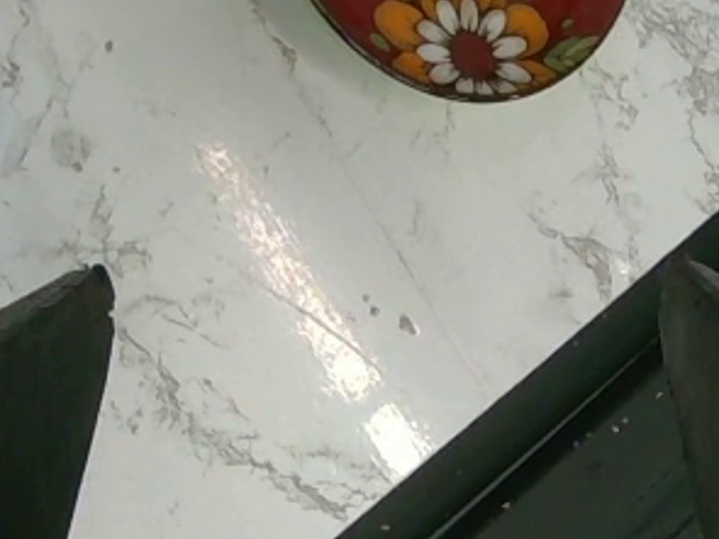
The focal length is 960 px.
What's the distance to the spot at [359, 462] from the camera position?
14.2 in.
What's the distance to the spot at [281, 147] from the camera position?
13.6 in.
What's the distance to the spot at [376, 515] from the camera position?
14.4 in.
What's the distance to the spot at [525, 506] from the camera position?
15.2 in.
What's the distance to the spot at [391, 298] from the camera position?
14.3 in.
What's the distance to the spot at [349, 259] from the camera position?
14.0 in.
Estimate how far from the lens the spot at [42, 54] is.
12.4 in.
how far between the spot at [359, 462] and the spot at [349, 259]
2.9 in.
